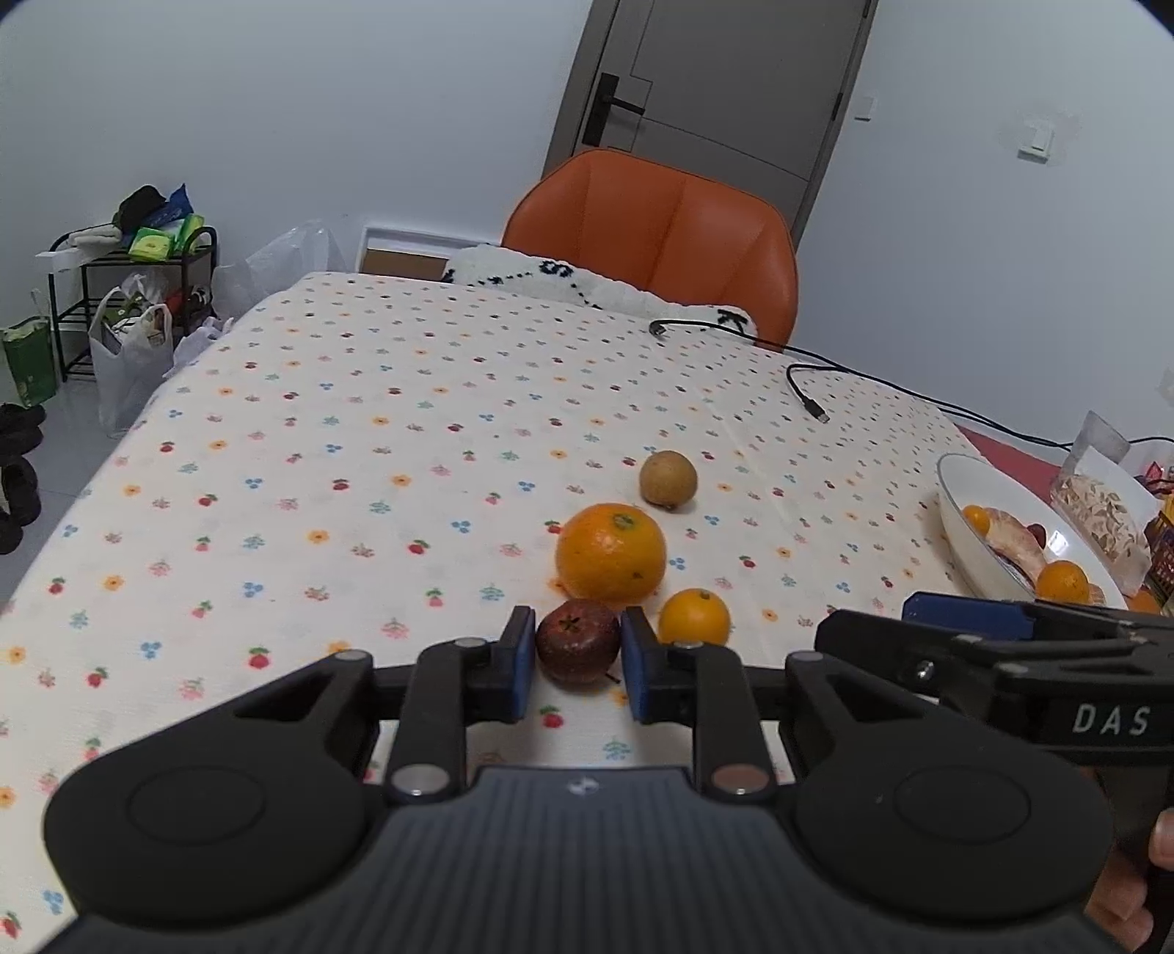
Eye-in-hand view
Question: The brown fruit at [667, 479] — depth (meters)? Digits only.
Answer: 0.246

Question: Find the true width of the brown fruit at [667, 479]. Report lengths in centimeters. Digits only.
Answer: 2.8

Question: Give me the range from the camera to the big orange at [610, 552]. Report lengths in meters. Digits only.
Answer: 0.177

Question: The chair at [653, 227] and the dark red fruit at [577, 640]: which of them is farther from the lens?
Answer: chair

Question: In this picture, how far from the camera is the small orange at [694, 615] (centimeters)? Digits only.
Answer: 17.5

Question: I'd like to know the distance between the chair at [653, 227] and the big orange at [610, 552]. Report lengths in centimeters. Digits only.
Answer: 80.9

